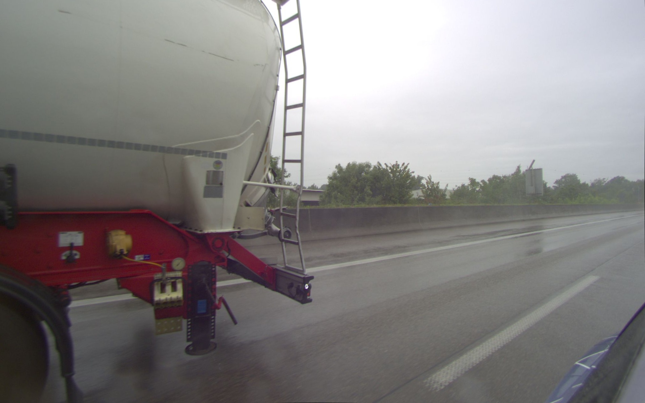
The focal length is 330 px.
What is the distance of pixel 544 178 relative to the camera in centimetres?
2939

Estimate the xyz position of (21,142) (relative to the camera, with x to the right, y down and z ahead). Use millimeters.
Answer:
(-1735, -312, 1950)

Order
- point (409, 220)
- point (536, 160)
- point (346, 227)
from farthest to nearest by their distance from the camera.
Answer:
point (536, 160), point (409, 220), point (346, 227)

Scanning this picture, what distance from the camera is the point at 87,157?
2141 mm

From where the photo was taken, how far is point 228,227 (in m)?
3.05

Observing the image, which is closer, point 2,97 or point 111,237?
point 2,97

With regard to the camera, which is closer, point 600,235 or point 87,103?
point 87,103

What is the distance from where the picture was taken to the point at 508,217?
23.0 metres

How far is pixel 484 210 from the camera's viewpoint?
20.9 meters

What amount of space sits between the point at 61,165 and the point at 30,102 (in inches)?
14.5

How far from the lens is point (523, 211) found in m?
25.0

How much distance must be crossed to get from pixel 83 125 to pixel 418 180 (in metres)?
27.1

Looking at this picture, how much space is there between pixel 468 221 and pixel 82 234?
64.6ft

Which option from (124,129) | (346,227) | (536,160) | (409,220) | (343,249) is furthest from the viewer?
(536,160)

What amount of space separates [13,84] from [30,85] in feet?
0.25

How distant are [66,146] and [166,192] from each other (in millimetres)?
704

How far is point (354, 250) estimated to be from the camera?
9.46m

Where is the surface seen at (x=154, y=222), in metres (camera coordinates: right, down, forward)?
(-1.31, 0.19, 2.66)

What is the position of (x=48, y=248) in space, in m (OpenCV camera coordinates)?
(-1.76, 0.32, 2.17)

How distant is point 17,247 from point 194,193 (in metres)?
1.15

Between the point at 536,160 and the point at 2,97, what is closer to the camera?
the point at 2,97

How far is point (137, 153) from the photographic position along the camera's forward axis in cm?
235

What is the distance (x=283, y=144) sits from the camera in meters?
3.13
